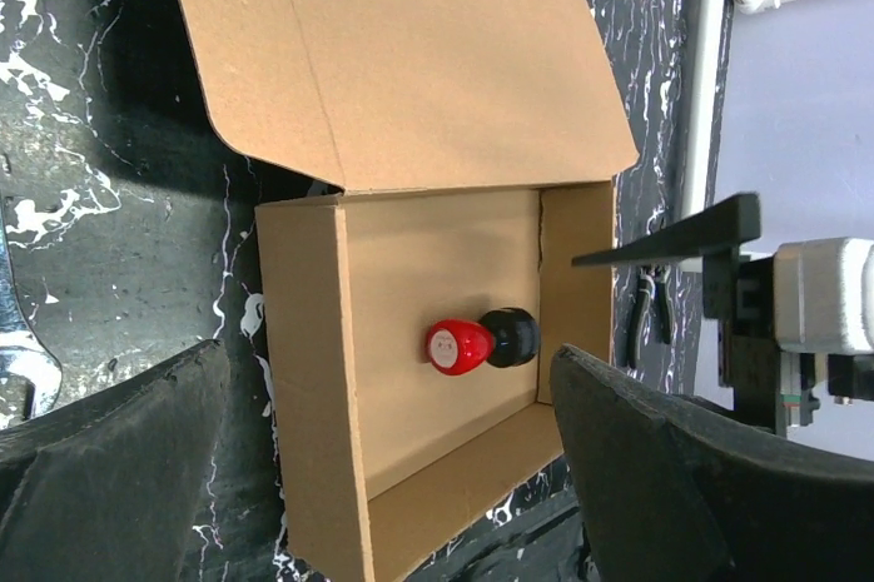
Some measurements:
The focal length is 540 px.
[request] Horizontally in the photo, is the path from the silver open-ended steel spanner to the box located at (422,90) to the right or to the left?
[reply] right
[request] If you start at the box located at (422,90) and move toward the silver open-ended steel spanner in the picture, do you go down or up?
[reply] down
